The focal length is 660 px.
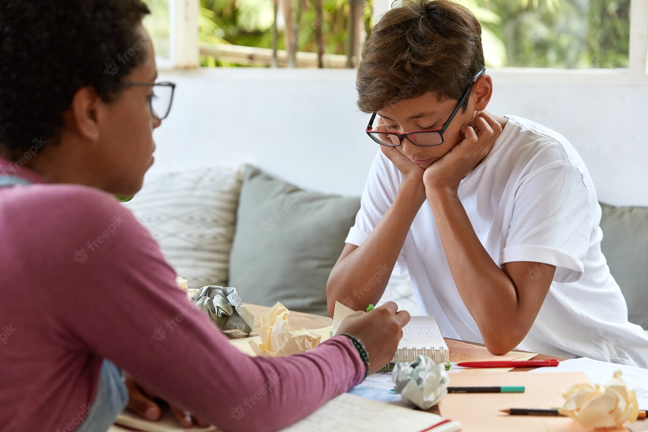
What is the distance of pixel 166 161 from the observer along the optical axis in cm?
326

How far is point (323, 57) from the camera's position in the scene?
3008mm

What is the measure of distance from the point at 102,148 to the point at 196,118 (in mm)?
2324

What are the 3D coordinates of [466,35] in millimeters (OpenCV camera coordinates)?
(317, -401, 1463)

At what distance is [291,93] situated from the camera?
2.87 meters

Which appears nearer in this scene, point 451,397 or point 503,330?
point 451,397

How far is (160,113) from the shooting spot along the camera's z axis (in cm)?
99

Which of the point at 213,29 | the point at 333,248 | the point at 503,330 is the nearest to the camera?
the point at 503,330

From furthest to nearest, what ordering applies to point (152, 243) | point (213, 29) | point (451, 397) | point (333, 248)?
point (213, 29), point (333, 248), point (451, 397), point (152, 243)

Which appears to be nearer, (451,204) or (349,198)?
(451,204)

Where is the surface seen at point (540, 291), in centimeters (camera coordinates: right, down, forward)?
(44, 16, 135)

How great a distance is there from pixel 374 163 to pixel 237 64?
5.90 feet

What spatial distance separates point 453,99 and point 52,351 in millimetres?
1007

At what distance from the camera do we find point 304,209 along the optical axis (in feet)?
8.77

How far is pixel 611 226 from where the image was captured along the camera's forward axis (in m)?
2.10

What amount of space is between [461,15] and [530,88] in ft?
3.13

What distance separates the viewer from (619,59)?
2.29 metres

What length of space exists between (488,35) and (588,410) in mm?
1916

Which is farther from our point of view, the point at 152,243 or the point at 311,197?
the point at 311,197

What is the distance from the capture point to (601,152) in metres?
2.22

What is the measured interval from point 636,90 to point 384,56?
1126 mm

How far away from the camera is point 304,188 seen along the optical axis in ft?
9.46

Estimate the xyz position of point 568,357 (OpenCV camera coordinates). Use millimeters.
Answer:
(561, 324, 1509)
